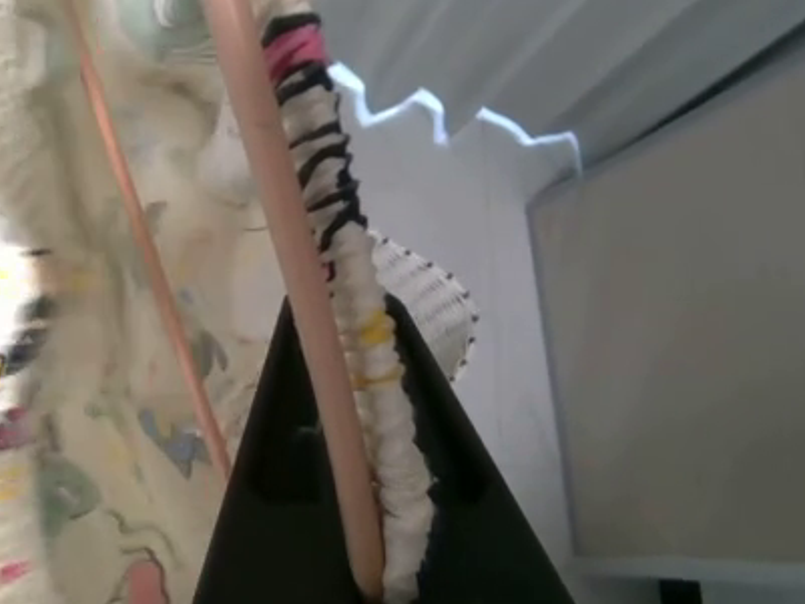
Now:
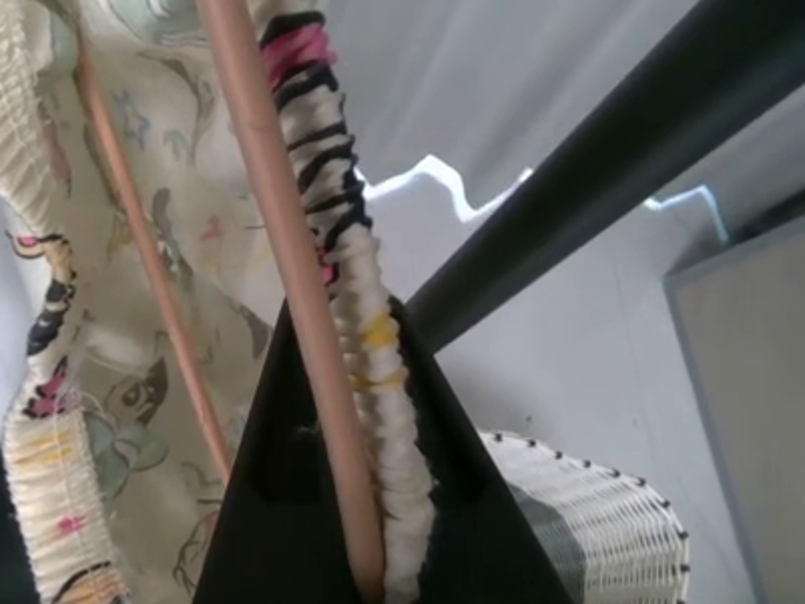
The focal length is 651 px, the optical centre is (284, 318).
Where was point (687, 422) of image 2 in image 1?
[528, 323]
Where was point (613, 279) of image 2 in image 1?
[484, 198]
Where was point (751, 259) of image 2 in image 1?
[593, 186]
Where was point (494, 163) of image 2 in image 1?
[392, 75]
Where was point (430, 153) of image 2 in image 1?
[338, 57]
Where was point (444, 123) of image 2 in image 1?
[351, 26]
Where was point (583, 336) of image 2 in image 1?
[451, 239]
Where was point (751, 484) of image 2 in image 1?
[570, 373]
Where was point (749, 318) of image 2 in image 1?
[586, 234]
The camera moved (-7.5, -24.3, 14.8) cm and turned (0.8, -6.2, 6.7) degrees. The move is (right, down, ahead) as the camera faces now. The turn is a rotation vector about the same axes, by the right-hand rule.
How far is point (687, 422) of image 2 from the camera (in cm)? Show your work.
In image 1: (528, 323)
Lens distortion: small
Corrected for the turn = (528, 323) rotated by (-0.8, 6.2, -6.7) degrees = (611, 298)
Shift in y = 298 − 422 = -124 px
Pixels from centre = 298 − 318 = -20 px
Depth = (focal length × move down − pixels from centre × move ahead) / shift = (651 × (-24.3) − (-20) × 14.8) / (-124) = (-15819.3 − (-296)) / (-124) = -15523.3 / (-124) = 125.2 cm
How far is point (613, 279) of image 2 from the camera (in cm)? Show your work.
In image 1: (484, 198)
Lens distortion: small
Corrected for the turn = (484, 198) rotated by (-0.8, 6.2, -6.7) degrees = (547, 175)
Shift in y = 175 − 279 = -104 px
Pixels from centre = 175 − 318 = -143 px
Depth = (focal length × move down − pixels from centre × move ahead) / shift = (651 × (-24.3) − (-143) × 14.8) / (-104) = (-15819.3 − (-2116.4)) / (-104) = -13702.9 / (-104) = 131.8 cm
